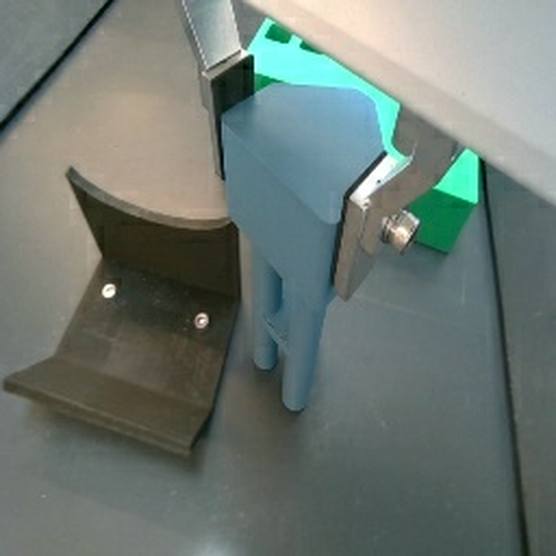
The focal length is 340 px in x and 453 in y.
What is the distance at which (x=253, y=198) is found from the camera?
5.93 inches

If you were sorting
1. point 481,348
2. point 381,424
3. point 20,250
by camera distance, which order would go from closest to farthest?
point 381,424 < point 481,348 < point 20,250

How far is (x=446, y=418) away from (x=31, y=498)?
27.7 centimetres

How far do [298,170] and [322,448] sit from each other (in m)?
0.153

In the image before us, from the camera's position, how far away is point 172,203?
1.043 ft

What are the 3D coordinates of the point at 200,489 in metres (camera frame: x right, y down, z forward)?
(-0.045, 0.101, 0.214)

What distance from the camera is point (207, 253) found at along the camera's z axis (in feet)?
0.789

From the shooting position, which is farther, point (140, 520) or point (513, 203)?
point (513, 203)

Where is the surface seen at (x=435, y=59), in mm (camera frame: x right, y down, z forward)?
(32, -32, 65)

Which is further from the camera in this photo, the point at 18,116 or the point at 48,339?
the point at 18,116

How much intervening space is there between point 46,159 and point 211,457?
28.0cm

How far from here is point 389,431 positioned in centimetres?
23.5

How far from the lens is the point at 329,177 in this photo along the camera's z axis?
0.132 m

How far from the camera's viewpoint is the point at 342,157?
13.7 centimetres

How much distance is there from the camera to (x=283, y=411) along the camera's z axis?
238mm

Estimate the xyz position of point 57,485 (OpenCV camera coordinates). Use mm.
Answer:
(-135, 98, 211)

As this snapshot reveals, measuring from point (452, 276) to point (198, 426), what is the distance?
0.758ft

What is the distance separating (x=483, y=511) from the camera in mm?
215

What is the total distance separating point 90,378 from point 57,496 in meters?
0.055

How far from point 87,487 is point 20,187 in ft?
0.752

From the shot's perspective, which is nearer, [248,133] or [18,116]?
[248,133]

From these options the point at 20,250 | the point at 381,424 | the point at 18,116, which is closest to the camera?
the point at 381,424

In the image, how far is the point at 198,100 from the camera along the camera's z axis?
0.386 m
